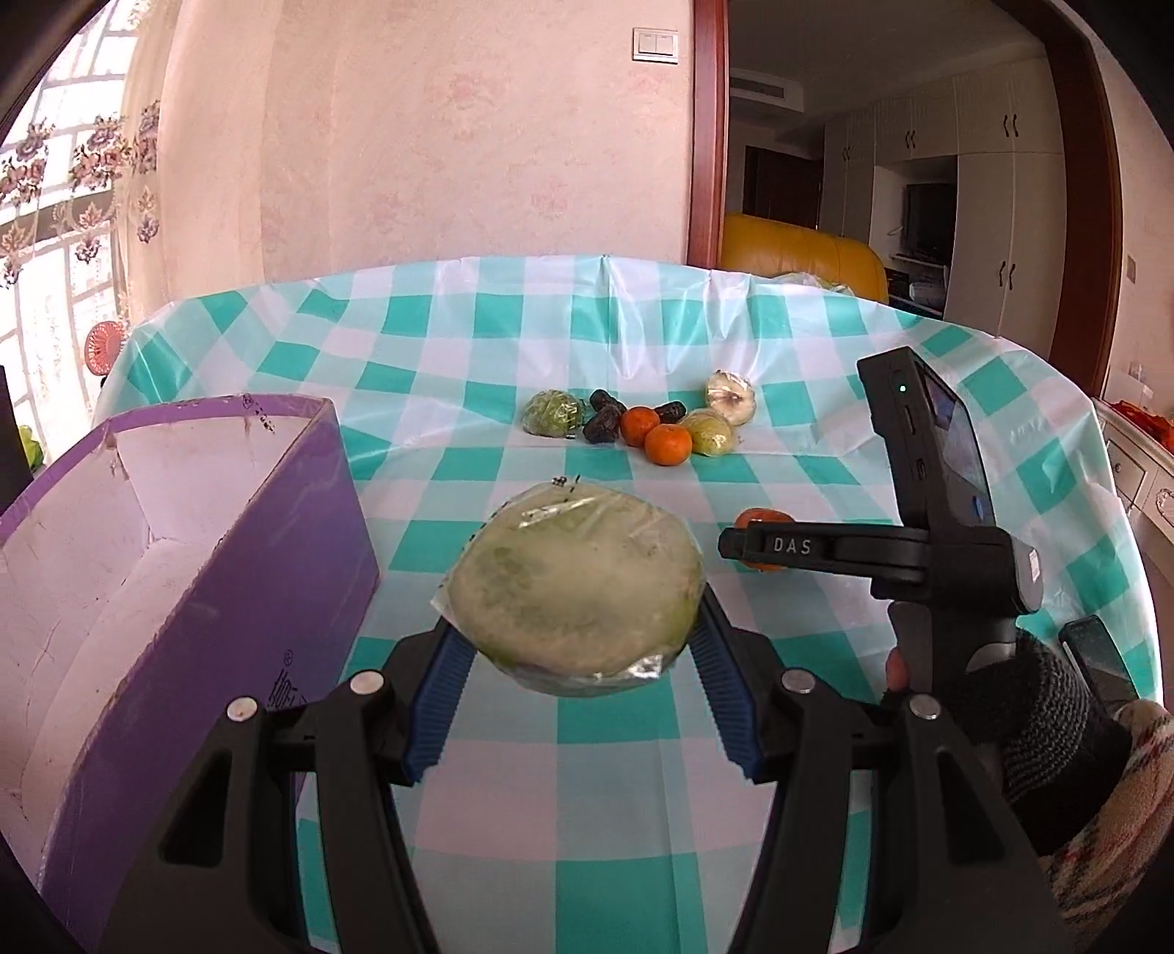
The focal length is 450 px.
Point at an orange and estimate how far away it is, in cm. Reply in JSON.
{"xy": [666, 445], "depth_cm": 38.7}
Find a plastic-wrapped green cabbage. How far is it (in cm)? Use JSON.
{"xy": [577, 591], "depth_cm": 9.7}
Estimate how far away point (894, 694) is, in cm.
14.4
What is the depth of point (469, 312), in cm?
49.6
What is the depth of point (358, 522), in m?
0.233
